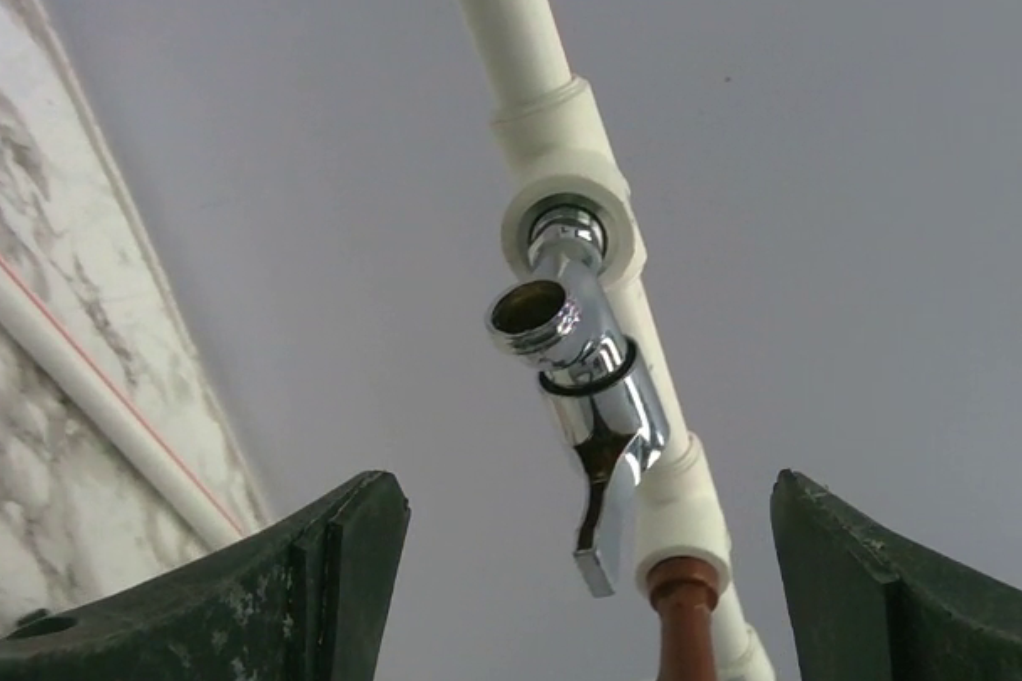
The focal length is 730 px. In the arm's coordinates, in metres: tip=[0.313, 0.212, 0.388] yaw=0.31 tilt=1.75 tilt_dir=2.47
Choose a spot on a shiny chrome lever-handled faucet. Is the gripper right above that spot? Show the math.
Shiny chrome lever-handled faucet: pixel (555, 327)
Spot straight below the gripper: left of the image
Error right in the image ≈ -0.032 m, ignoring height (the point only appears right of the landing spot because of the viewpoint)
Error up in the image ≈ 0.000 m
Image right, in the arm's axes = (cos(yaw), sin(yaw)) = (cos(0.31), sin(0.31)) = (0.952, 0.305)
Image up, in the arm's axes = (-sin(yaw), cos(yaw)) = (-0.305, 0.952)
Move = error right × image right + error up × image up = -0.032 × (0.952, 0.305) + 0.000 × (-0.305, 0.952) = (-0.030, -0.010) m
New position = tip + move = (0.313, 0.212) + (-0.030, -0.010) = (0.283, 0.202) m
Length of the move = √((-0.030)² + (-0.010)²) = 0.032 m
Lined up (within 0.02 m)? 0.032 ≥ 0.02, so no
